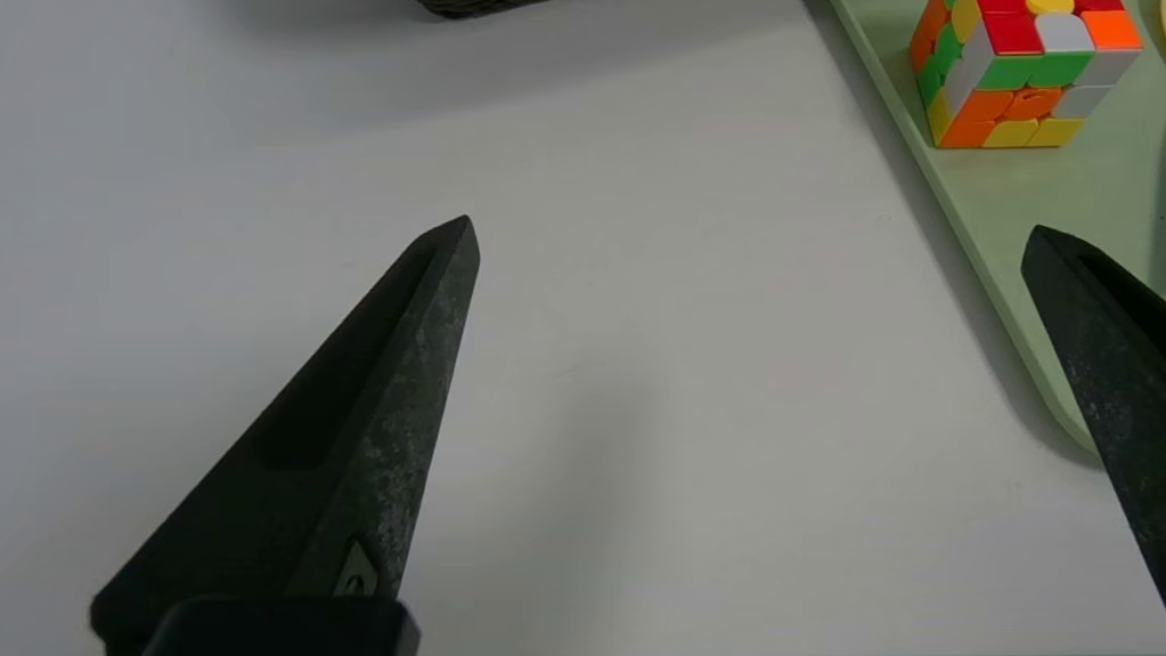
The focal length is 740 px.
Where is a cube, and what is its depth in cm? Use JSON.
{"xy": [1025, 35], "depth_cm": 25.0}
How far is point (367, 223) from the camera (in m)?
0.271
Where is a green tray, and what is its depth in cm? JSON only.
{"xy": [1100, 187], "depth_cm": 29.2}
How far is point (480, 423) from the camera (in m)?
0.240
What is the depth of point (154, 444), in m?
0.232
